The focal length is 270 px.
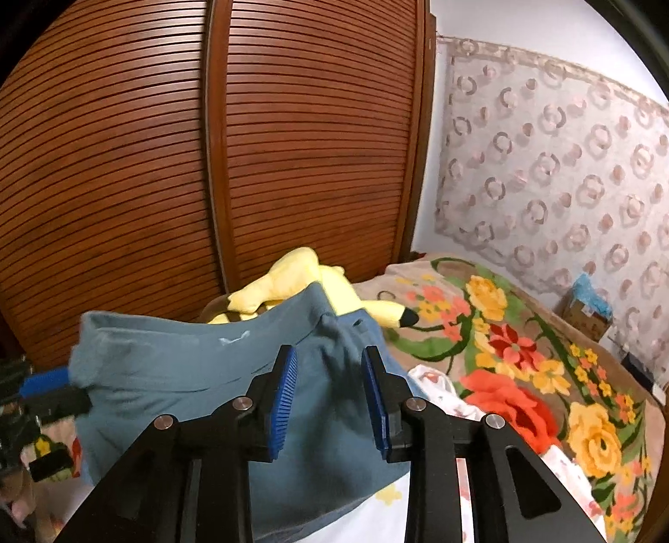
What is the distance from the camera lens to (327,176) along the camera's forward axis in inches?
30.36

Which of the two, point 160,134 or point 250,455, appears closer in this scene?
point 250,455

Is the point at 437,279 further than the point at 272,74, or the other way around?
the point at 437,279

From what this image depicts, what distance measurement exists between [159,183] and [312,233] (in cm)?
47.4

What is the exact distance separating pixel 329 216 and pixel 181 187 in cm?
45.5

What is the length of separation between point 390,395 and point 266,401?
0.041 metres

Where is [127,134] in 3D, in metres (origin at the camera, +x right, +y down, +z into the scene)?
(-0.421, -0.294, 0.389)

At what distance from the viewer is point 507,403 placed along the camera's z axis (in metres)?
0.525

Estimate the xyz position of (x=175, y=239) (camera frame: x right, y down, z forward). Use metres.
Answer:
(-0.377, -0.083, 0.572)

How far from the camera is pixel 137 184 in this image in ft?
1.492

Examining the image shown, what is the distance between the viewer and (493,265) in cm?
165.9

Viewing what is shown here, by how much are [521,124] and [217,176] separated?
1689 millimetres

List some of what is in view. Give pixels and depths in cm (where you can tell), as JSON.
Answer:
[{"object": "bright floral blanket", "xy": [526, 358], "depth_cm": 65.6}, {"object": "pants", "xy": [179, 367]}, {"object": "cardboard box", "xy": [586, 312]}]

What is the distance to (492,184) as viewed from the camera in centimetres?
150.7

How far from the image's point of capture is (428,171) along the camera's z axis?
182.8 cm

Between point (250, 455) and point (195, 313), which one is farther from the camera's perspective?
point (195, 313)

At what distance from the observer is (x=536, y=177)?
124.4 centimetres

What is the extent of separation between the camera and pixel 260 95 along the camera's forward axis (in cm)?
53.2
